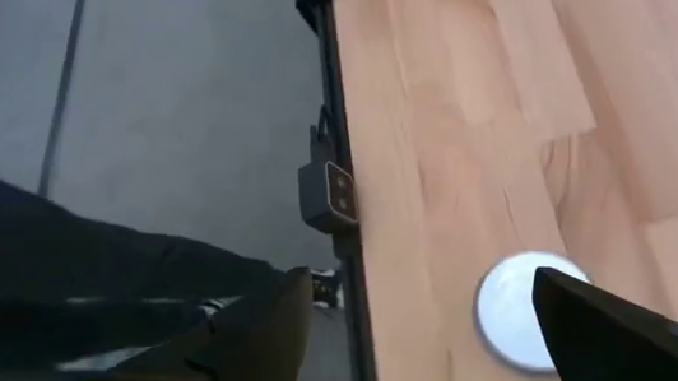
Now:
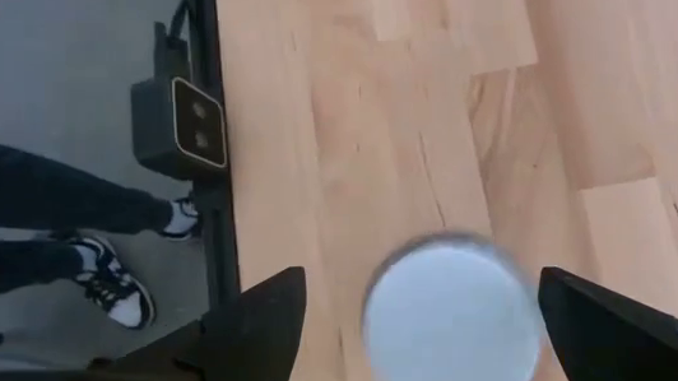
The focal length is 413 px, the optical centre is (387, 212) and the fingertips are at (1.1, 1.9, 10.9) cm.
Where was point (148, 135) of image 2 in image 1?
[309, 201]
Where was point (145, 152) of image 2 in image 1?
[308, 213]
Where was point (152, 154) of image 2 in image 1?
[313, 214]
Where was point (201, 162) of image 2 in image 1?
[343, 218]
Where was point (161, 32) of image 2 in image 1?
[314, 132]
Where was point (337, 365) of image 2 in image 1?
[446, 372]
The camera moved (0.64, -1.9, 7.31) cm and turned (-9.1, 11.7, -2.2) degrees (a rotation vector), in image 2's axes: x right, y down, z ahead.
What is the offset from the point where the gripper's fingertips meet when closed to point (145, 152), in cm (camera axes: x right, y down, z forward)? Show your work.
In image 1: (308, 213)
Lens distortion: small
Without the rotation = (308, 213) rotated by (9.1, -11.7, 2.2) degrees = (215, 140)
Disparity in x = 215 - 145 = 70 px
Pixels from centre = 215 - 387 = -172 px
Depth = (focal length * move right - pixels from centre * move ahead) / disparity = (413 * 0.64 - (-172) * 7.31) / 70 = (264.32 - (-1257.32)) / 70 = 1521.64 / 70 = 21.7 cm
Right of the camera = (x - centre x) * depth / focal length = (145 - 387) * 21.7 / 413 = -12.7 cm
Down from the camera = (y - centre y) * depth / focal length = (152 - 212) * 21.7 / 413 = -3.2 cm
From the fingertips = (right, down, depth) - fingertips = (-12.7, -3.2, 21.7) - (1.1, 1.9, 10.9) = (-13.8, -5.1, 10.8) cm
Between the fingers? no
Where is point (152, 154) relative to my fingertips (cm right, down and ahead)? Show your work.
In image 1: (313, 214)
Lens distortion: small
Without the rotation = (313, 214) rotated by (9.1, -11.7, 2.2) degrees = (221, 141)
Disparity in x = 221 - 152 = 69 px
Pixels from centre = 221 - 387 = -166 px
Depth = (focal length * move right - pixels from centre * move ahead) / disparity = (413 * 0.64 - (-166) * 7.31) / 69 = (264.32 - (-1213.46)) / 69 = 1477.78 / 69 = 21.4 cm
Right of the camera = (x - centre x) * depth / focal length = (152 - 387) * 21.4 / 413 = -12.2 cm
Down from the camera = (y - centre y) * depth / focal length = (154 - 212) * 21.4 / 413 = -3.0 cm
From the fingertips = (right, down, depth) - fingertips = (-12.2, -3.0, 21.4) - (1.1, 1.9, 10.9) = (-13.3, -4.9, 10.5) cm
Between the fingers? no
